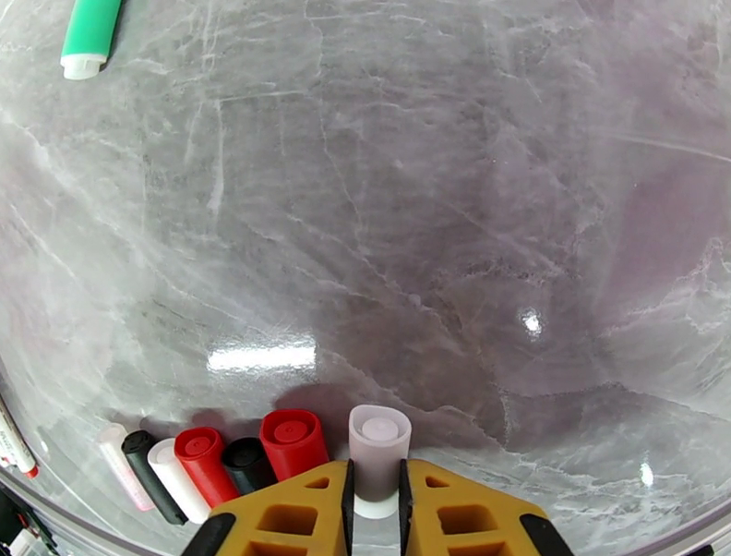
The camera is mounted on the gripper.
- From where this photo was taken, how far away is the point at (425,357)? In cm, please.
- 9 cm
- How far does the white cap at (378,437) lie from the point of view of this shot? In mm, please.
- 86 mm
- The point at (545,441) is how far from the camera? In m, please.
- 0.10 m
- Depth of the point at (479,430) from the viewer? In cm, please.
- 10 cm
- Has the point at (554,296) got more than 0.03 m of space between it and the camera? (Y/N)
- Y
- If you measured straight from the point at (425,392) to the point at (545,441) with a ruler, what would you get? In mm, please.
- 40 mm
